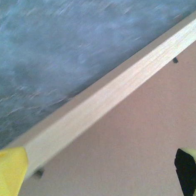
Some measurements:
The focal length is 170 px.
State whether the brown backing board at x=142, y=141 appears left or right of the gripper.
Right
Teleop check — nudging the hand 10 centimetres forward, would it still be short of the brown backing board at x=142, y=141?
No
